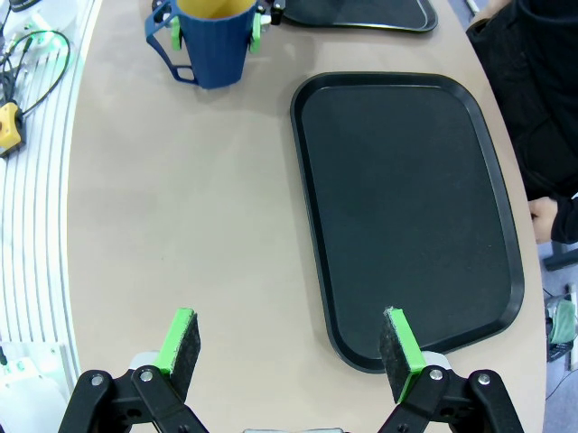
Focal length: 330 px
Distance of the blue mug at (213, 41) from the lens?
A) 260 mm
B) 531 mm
A

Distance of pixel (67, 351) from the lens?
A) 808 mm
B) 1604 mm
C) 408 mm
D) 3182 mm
C

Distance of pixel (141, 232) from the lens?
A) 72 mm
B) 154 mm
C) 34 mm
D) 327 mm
D

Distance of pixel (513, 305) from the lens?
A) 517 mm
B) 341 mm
B

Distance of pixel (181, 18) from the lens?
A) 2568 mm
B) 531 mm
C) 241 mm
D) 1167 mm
C

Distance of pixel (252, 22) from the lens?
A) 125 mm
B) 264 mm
B

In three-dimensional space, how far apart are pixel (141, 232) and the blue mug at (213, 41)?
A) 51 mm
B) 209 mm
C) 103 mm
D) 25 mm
B

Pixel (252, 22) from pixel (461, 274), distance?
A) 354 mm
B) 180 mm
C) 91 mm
A

